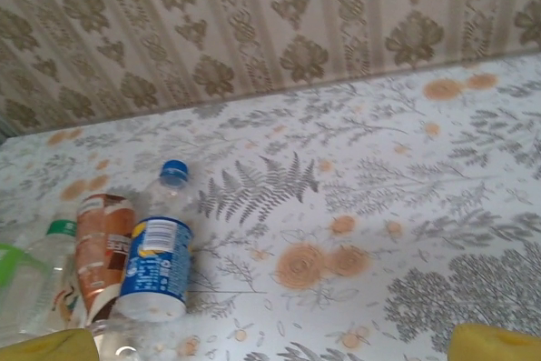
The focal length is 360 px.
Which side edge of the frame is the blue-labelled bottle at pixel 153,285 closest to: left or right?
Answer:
Left.
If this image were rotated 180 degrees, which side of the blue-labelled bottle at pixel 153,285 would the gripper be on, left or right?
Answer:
Left.
